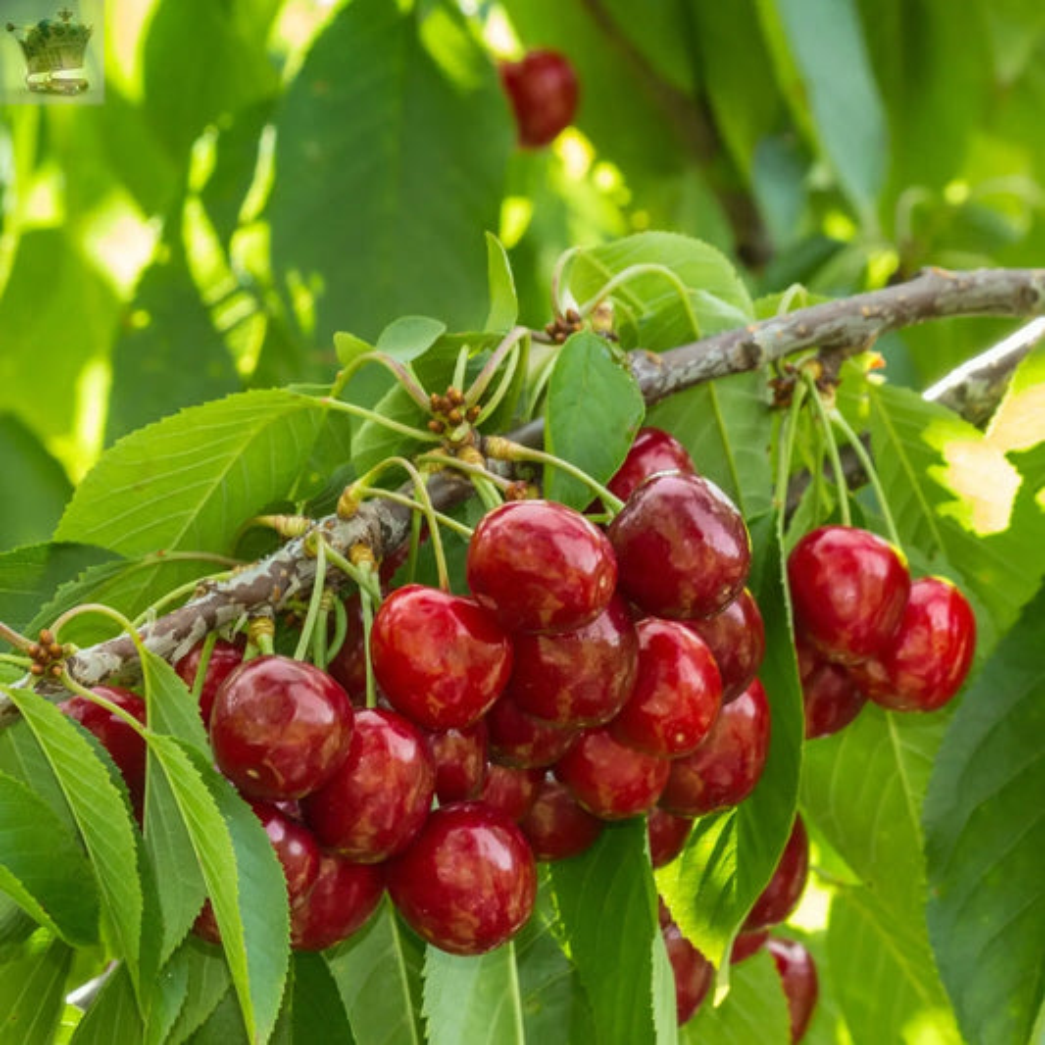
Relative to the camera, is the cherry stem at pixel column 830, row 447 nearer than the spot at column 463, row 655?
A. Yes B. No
B
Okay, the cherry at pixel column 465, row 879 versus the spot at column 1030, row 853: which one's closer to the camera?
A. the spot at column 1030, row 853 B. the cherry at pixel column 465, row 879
B
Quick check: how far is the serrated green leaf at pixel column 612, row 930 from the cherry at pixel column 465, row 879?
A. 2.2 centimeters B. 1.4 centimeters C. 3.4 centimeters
C
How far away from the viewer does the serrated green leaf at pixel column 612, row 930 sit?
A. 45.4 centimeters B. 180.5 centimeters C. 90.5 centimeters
A
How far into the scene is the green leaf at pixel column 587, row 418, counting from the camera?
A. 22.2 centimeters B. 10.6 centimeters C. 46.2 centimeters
C
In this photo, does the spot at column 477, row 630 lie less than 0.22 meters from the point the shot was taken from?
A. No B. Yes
A
